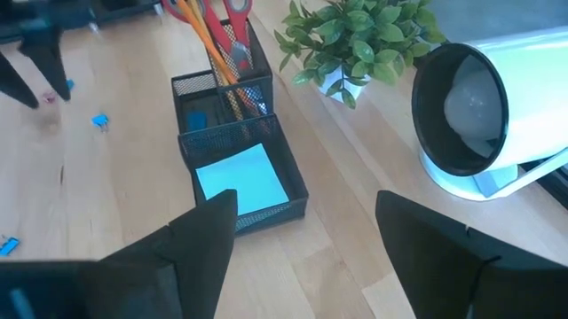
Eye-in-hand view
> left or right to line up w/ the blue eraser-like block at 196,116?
Left
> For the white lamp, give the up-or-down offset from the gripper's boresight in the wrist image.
Up 2.6cm
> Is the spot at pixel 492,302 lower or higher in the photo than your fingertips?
Lower
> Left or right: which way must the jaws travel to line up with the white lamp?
Right
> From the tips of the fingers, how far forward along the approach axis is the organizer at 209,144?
~19.9cm
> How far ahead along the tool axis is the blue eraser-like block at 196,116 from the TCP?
~26.2cm
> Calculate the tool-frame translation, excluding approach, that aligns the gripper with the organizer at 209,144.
Left 9.0cm / down 3.9cm
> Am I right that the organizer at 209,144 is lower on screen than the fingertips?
No
